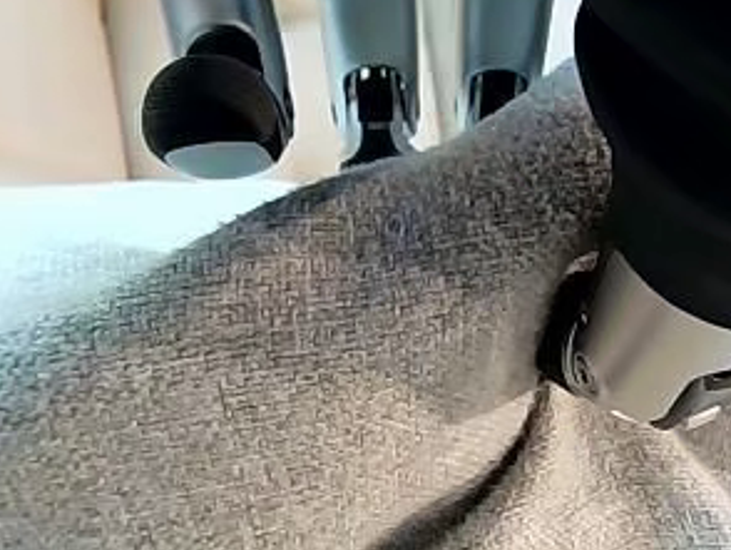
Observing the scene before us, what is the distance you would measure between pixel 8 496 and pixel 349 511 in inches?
1.61

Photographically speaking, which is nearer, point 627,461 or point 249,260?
point 249,260

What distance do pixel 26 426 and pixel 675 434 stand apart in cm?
8.7

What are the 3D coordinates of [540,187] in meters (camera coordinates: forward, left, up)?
(0.086, -0.020, 0.010)

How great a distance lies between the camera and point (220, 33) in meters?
0.136

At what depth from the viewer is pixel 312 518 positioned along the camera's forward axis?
9.0cm

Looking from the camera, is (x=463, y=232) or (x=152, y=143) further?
(x=152, y=143)

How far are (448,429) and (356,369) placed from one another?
0.048 feet

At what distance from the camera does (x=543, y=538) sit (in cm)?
9.9

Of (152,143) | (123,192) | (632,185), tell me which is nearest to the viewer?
(632,185)

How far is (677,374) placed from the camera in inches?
3.15

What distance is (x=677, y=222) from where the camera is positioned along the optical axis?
6.6cm

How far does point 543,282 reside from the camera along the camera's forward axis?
0.088m

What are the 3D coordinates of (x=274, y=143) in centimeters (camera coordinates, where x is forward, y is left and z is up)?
(13.1, 1.5, 2.2)

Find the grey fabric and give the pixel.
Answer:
(244, 484)

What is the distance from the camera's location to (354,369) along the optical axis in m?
0.086

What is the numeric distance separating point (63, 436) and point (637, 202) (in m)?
0.069

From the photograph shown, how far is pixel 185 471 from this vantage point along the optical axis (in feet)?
0.292
